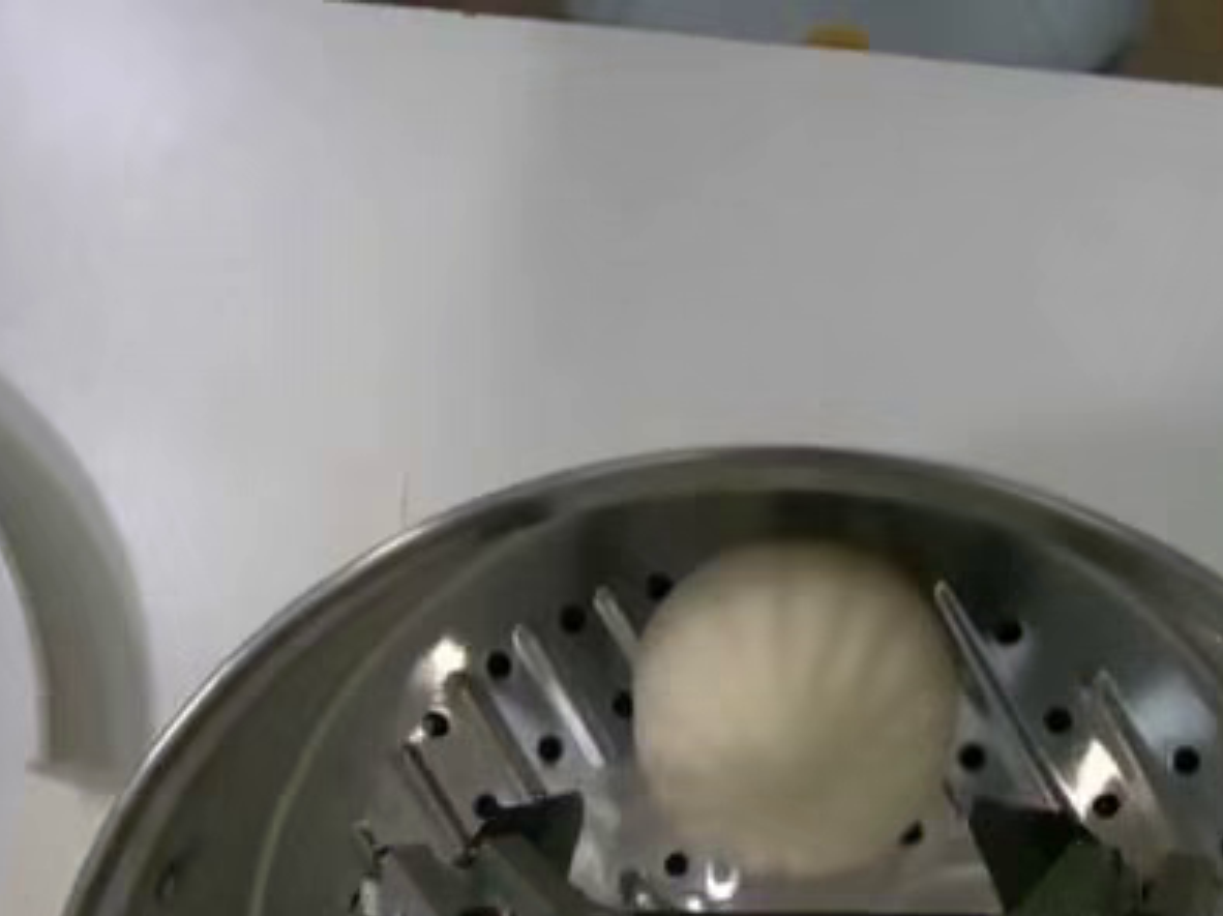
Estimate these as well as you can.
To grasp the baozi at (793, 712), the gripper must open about 0.07 metres.
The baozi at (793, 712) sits 0.21 metres from the camera.
